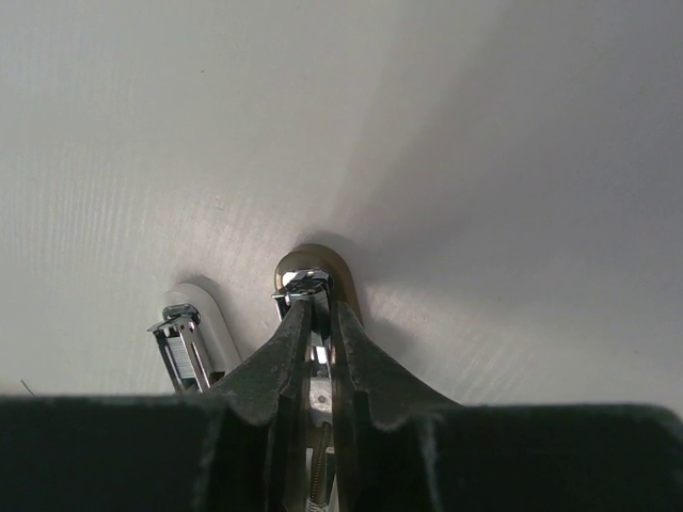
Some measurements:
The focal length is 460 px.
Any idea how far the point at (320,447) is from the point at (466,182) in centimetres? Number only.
10.0
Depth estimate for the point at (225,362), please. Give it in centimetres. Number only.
18.2
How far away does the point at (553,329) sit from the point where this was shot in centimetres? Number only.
14.2
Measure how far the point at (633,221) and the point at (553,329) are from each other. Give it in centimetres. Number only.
3.9
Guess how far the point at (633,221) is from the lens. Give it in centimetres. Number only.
12.4
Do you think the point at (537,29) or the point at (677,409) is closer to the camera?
point at (537,29)
